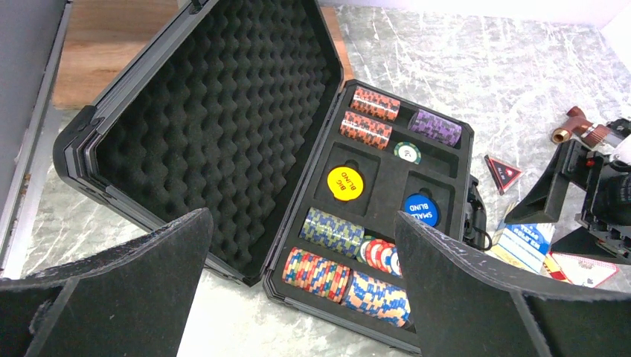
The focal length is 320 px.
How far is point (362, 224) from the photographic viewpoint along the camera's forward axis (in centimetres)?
38.0

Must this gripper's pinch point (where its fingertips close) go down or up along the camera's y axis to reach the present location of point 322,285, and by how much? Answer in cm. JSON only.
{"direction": "down", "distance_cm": 9.1}

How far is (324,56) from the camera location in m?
0.455

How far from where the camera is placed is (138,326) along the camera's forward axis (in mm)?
89

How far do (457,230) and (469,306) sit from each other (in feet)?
1.162

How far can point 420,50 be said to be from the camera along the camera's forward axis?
0.625 m

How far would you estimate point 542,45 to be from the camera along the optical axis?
2.321 feet

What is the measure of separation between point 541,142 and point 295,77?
1.521ft

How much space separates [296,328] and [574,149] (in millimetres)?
383

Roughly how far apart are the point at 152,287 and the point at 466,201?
43.4 cm

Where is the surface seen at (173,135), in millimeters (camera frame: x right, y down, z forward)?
(-115, -37, 261)

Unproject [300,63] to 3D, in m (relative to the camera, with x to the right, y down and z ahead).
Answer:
(-0.019, -0.152, 0.417)

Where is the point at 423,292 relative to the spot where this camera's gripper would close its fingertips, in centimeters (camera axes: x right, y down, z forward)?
(4.4, 2.1, -3.9)

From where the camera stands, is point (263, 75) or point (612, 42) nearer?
point (263, 75)

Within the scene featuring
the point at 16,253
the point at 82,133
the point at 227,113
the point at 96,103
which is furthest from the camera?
the point at 16,253

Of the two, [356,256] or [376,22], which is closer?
[356,256]

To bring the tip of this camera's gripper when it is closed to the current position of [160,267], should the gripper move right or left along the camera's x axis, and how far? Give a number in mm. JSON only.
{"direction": "left", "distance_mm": 43}

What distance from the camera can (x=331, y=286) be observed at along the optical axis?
1.086ft

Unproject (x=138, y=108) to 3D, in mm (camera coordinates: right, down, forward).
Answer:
(-127, -52, 230)

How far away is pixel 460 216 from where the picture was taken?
0.411m

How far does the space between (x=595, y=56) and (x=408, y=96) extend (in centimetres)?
52.2

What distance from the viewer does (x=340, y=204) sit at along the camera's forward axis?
40.8cm

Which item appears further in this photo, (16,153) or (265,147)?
(16,153)

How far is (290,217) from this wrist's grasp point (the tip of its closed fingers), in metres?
0.222

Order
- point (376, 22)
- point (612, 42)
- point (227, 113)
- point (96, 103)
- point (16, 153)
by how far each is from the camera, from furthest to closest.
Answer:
point (612, 42), point (376, 22), point (16, 153), point (227, 113), point (96, 103)

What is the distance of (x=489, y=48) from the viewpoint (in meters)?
0.667

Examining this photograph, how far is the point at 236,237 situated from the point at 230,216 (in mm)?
24
